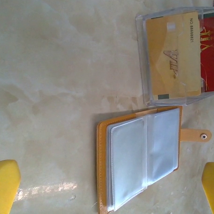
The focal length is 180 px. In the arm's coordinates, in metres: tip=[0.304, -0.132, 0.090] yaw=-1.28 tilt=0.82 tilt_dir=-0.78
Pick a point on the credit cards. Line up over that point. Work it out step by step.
Credit cards: pixel (173, 60)
Spot straight below the gripper: (46, 138)
Offset right in the image ≈ 0.134 m
Offset up in the image ≈ 0.073 m
Image right, in the arm's axes = (cos(yaw), sin(yaw)) = (cos(-1.28), sin(-1.28)) = (0.287, -0.958)
Image up, in the arm's axes = (-sin(yaw), cos(yaw)) = (0.958, 0.287)
Move = offset right · image right + offset up · image up = 0.134 · (0.287, -0.958) + 0.073 · (0.958, 0.287) = (0.108, -0.107) m
Goal = tip + move = (0.304, -0.132) + (0.108, -0.107) = (0.412, -0.239) m
Length of the move = √(0.108² + (-0.107)²) = 0.152 m
Already lined up (within 0.02 m)? 0.152 ≥ 0.02, so no
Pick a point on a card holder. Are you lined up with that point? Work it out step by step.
Card holder: pixel (142, 163)
Spot straight below the gripper: (46, 138)
Offset right in the image ≈ 0.115 m
Offset up in the image ≈ -0.050 m
Image right, in the arm's axes = (cos(yaw), sin(yaw)) = (cos(-1.28), sin(-1.28)) = (0.287, -0.958)
Image up, in the arm's axes = (-sin(yaw), cos(yaw)) = (0.958, 0.287)
Move = offset right · image right + offset up · image up = 0.115 · (0.287, -0.958) + (-0.050) · (0.958, 0.287) = (-0.015, -0.125) m
Goal = tip + move = (0.304, -0.132) + (-0.015, -0.125) = (0.289, -0.257) m
Length of the move = √((-0.015)² + (-0.125)²) = 0.126 m
Lined up (within 0.02 m)? 0.126 ≥ 0.02, so no
